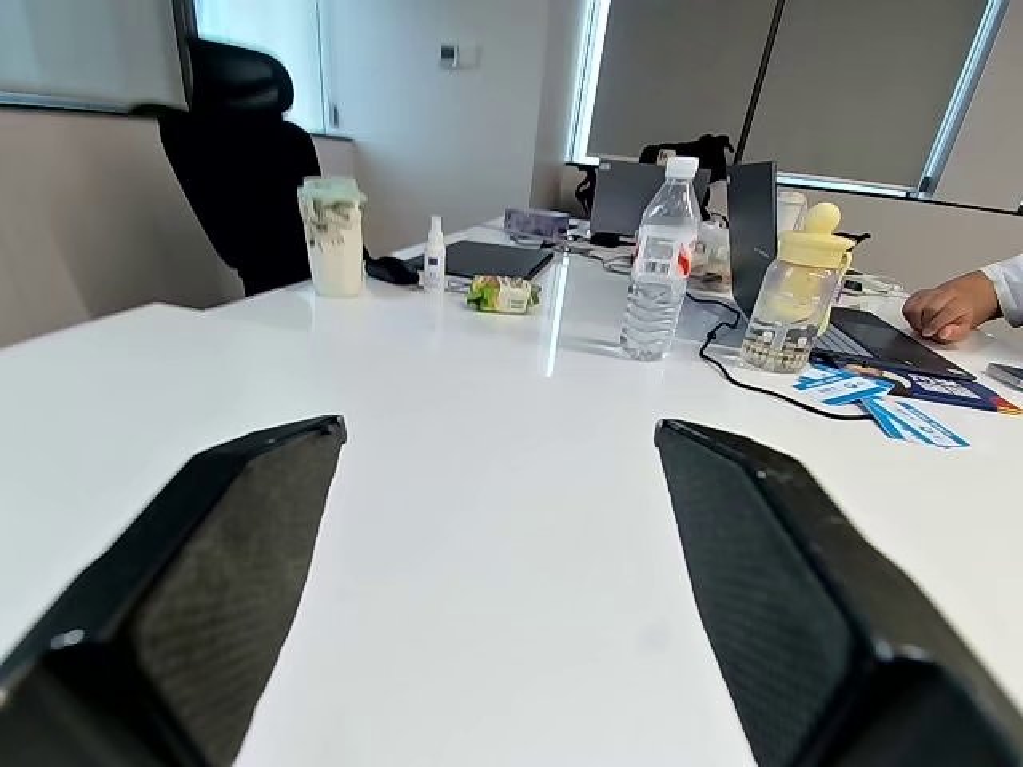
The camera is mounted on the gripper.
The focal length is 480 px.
Give me the longest visible dimension of the cup at (331, 237). Answer in centimetres. 15.5 cm.
What's the z-distance of the yellow-capped bottle at (792, 294) from the camera (centimetres)? 55.8 cm.
I'm wondering how far the yellow-capped bottle at (792, 294) is from the cup at (331, 237). Answer in centimetres. 57.4 cm.
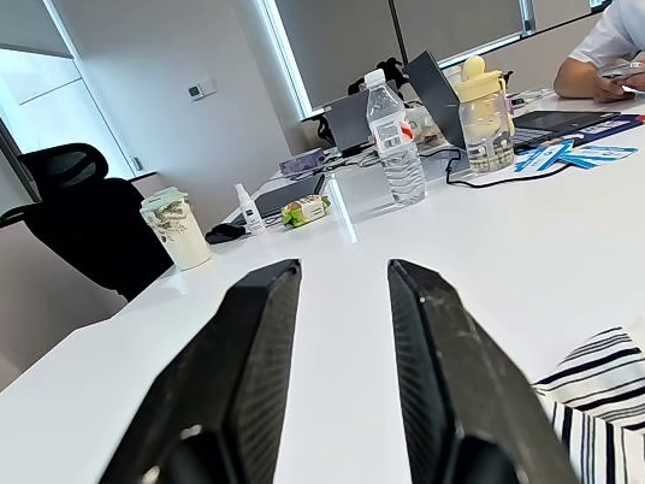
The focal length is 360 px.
Give me the longest visible dimension of the bottle at (396, 137). Answer in centimetres. 21.8 cm.
What's the z-distance of the bottle at (396, 137) from the camera (centimetres)? 57.9 cm.
I'm wondering how far the bottle at (396, 137) is from the yellow-capped jar at (485, 119). Answer in centimetres. 16.1 cm.
